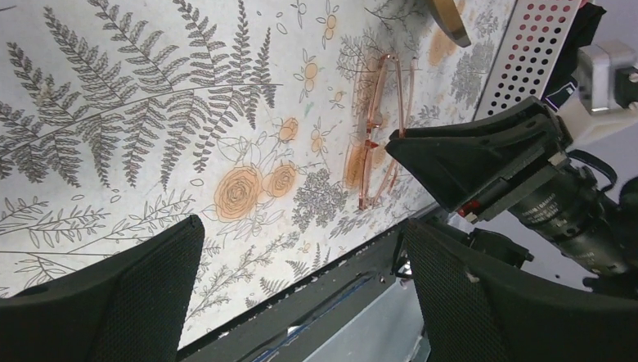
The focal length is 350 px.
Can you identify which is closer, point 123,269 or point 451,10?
point 123,269

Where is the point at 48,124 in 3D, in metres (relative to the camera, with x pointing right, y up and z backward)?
(-0.109, 0.023, -0.137)

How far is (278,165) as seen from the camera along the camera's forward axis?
0.26m

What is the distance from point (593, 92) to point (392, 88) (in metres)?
0.16

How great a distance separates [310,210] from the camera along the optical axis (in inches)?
12.29

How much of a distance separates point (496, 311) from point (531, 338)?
0.01m

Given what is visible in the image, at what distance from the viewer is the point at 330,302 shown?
0.42 m

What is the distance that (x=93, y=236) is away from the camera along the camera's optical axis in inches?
6.64

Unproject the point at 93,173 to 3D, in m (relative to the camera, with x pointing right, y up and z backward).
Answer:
(-0.104, 0.004, -0.158)

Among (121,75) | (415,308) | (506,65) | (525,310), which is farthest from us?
(415,308)

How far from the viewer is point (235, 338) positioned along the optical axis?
293 mm

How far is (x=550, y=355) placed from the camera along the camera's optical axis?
0.205 feet

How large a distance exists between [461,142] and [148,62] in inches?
9.12

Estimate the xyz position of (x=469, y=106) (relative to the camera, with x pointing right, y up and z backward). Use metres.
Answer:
(0.239, 0.117, -0.560)

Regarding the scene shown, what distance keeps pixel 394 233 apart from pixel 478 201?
0.22 meters

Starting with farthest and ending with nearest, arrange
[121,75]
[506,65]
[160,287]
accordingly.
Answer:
[506,65], [121,75], [160,287]

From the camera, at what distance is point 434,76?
16.28 inches

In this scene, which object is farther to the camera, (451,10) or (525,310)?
(451,10)

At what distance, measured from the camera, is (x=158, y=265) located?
0.335 ft

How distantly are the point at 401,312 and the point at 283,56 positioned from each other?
60.7 centimetres

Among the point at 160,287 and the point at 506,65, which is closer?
the point at 160,287

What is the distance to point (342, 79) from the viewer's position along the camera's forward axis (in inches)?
10.94

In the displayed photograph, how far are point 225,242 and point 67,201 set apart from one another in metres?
0.11
